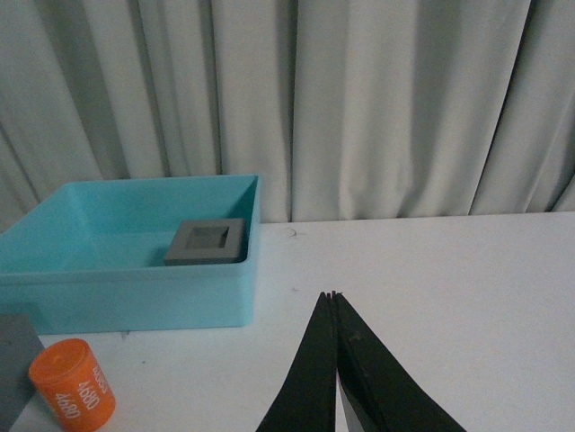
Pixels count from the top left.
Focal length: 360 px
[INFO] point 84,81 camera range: 0.518 meters
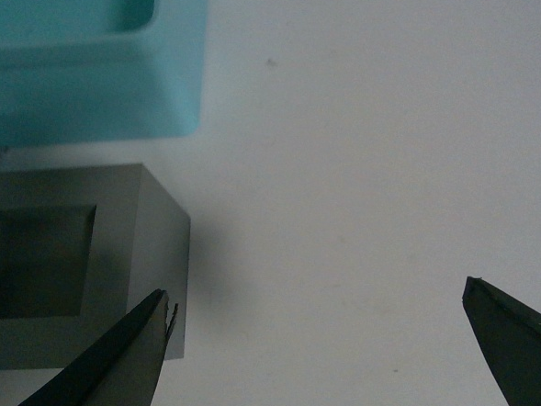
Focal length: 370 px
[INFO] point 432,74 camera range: 0.285 meters
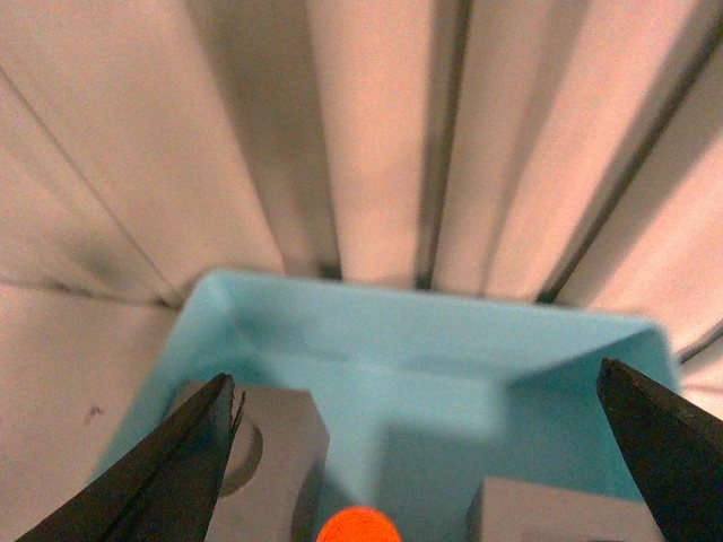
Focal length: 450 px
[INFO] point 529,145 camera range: 0.195 meters
